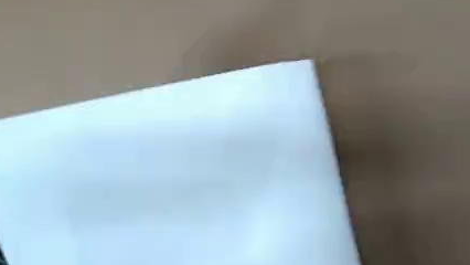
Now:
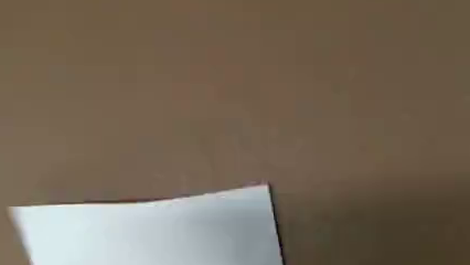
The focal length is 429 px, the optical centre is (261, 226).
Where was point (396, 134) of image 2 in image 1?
[413, 2]
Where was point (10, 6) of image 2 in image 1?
out of view
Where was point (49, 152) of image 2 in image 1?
[144, 53]
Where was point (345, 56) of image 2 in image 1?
out of view
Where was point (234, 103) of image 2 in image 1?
out of view
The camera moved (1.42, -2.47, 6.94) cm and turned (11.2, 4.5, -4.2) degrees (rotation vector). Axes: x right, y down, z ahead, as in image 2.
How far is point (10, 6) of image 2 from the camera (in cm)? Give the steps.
Match in image 1: out of view, so can't triangulate
Depth by eye ≈ 20.8 cm
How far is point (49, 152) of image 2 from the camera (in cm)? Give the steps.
Match in image 1: (144, 53)
Lens distortion: small
Corrected for the turn = (144, 53) rotated by (-11.2, -4.5, 4.2) degrees = (125, 133)
Parallax in x = 125 − 49 = 76 px
Pixels from centre = 125 − 261 = -136 px
Depth = (focal length × move right − pixels from centre × move ahead) / parallax = (429 × 1.42 − (-136) × 6.94) / 76 = (609.18 − (-943.84)) / 76 = 1553.02 / 76 = 20.4 cm
